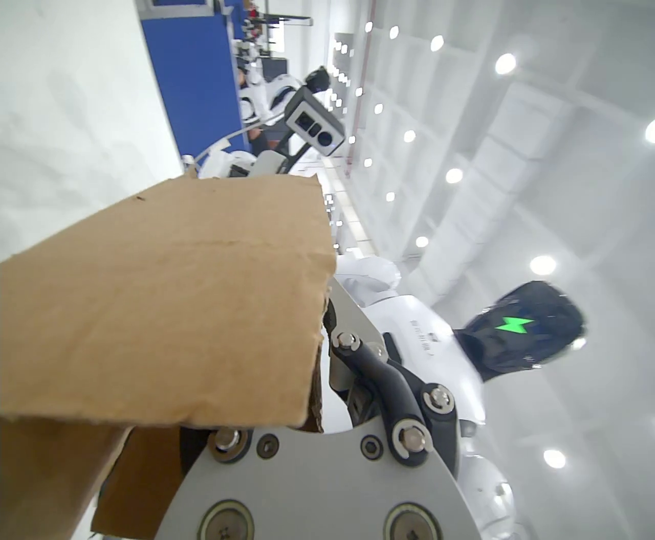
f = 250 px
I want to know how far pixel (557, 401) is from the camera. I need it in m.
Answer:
3.3 m
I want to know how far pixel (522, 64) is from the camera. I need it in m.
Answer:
3.7 m
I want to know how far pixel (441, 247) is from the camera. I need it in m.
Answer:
5.3 m
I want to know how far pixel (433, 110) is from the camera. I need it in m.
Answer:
5.3 m
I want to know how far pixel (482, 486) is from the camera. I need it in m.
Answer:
0.3 m
